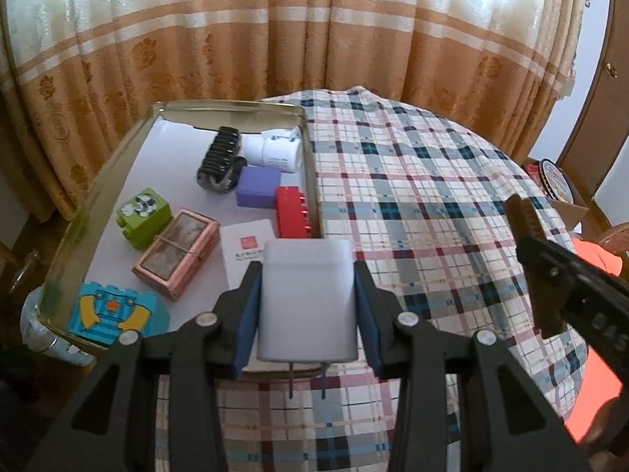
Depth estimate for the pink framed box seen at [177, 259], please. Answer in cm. 17.8
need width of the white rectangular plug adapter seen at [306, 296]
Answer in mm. 37
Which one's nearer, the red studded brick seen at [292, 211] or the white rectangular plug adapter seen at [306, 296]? white rectangular plug adapter
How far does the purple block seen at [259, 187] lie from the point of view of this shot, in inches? 9.4
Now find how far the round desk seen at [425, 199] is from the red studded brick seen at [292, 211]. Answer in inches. 6.5
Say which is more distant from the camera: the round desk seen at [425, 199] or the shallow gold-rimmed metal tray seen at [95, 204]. round desk
